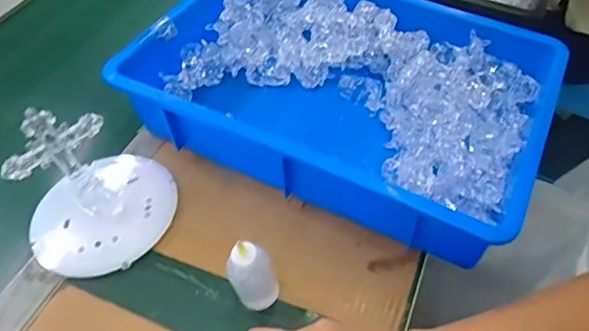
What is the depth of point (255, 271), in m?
0.389
